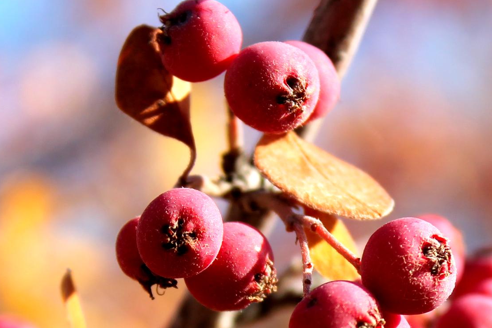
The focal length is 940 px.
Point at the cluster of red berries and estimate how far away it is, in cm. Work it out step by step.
Location: (250, 70)
Opposite edges: (159, 19), (331, 108)
Span in pixels = sqrt((331 - 159)^2 + (108 - 19)^2) = 194 px
Physical span ≈ 2.1 cm
Distance from the camera = focal length * physical span / span in pixels = 940 * 2.1 / 194 = 10.2 cm
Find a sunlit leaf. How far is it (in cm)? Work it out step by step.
Location: (320, 179)
Opposite edges: (256, 146), (389, 212)
Span in pixels = sqrt((389 - 256)^2 + (212 - 146)^2) = 148 px
Physical span ≈ 1.6 cm
Distance from the camera = focal length * physical span / span in pixels = 940 * 1.6 / 148 = 10.2 cm
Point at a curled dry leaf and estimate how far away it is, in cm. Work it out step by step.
Location: (153, 90)
Opposite edges: (127, 38), (191, 167)
Span in pixels = sqrt((191 - 127)^2 + (167 - 38)^2) = 144 px
Physical span ≈ 1.7 cm
Distance from the camera = focal length * physical span / span in pixels = 940 * 1.7 / 144 = 11.1 cm
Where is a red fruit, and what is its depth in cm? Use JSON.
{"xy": [272, 87], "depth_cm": 9.6}
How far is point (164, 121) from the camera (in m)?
0.109
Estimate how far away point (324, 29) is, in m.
0.120
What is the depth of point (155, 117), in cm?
10.9
